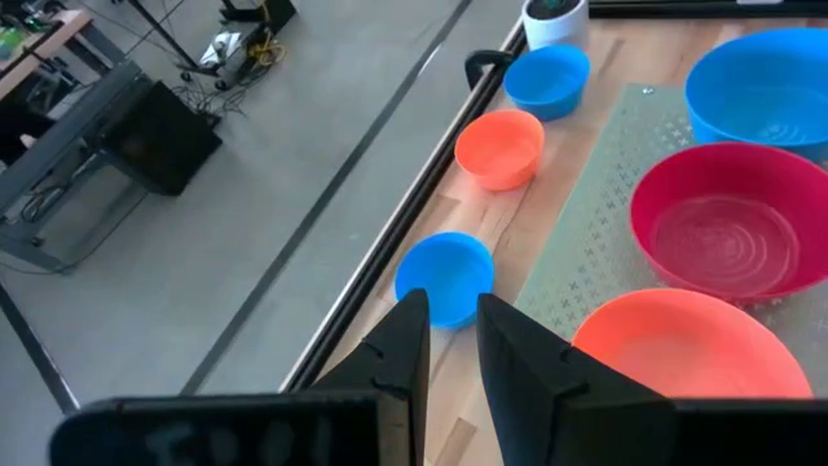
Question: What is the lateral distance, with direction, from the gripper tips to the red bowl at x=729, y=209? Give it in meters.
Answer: right 0.22 m

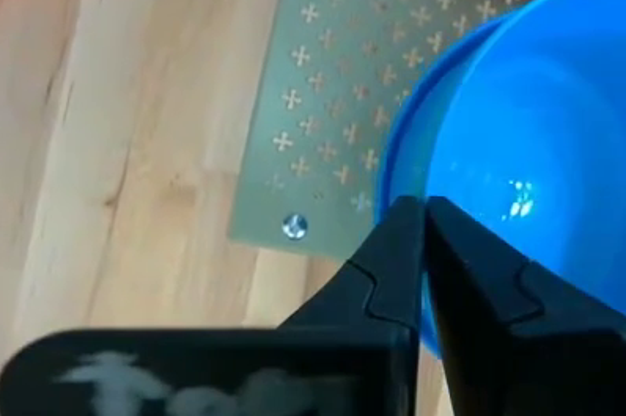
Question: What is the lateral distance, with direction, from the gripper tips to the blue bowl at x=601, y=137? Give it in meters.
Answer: right 0.06 m

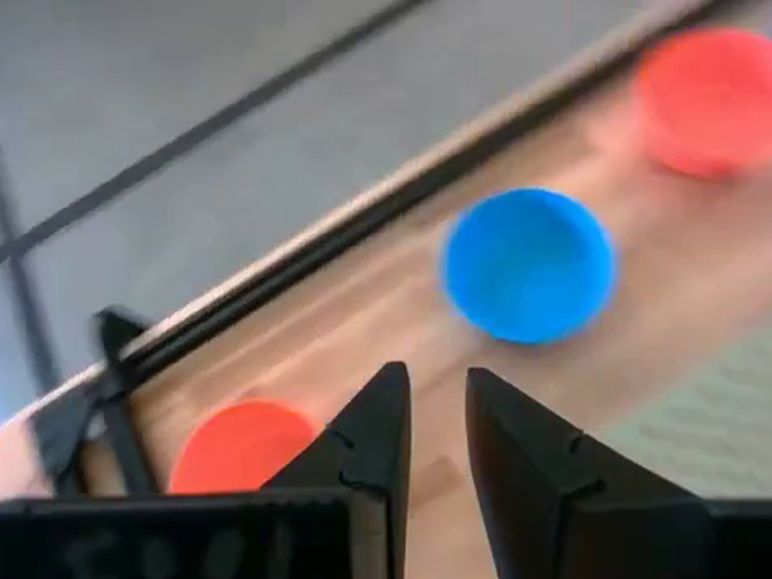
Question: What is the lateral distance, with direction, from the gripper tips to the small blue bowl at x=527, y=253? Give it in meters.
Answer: right 0.10 m

